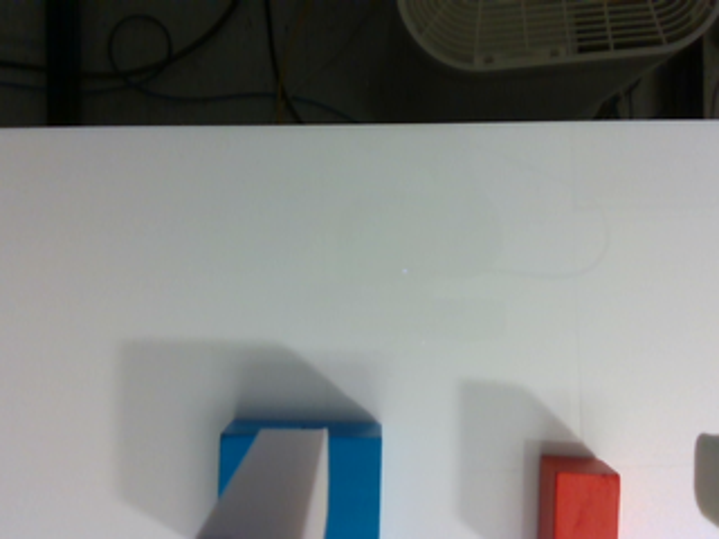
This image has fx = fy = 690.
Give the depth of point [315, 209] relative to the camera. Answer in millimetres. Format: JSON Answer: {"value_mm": 325}
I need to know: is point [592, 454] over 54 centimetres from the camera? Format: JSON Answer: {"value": false}
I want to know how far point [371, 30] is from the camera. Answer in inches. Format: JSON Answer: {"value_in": 48.9}
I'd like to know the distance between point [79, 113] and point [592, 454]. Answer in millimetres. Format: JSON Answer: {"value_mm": 1162}
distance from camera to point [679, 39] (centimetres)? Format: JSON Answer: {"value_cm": 81.9}
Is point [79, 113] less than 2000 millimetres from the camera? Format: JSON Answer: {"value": true}
